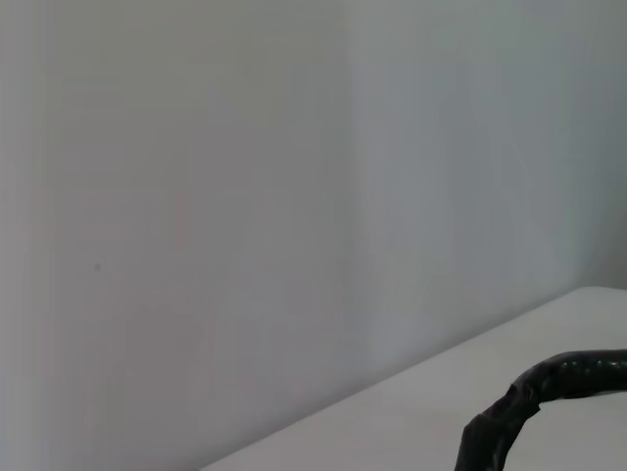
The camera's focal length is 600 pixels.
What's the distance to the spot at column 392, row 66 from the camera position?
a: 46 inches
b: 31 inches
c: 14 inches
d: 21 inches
d

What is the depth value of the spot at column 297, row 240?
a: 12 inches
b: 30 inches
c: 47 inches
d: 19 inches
d

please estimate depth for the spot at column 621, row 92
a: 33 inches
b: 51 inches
a

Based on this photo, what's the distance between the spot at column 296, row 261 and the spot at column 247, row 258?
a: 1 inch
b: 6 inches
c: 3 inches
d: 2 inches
d

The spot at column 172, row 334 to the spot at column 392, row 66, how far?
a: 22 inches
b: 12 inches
b

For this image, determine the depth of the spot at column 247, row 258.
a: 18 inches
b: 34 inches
a

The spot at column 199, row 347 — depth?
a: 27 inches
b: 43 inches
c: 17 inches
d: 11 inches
c

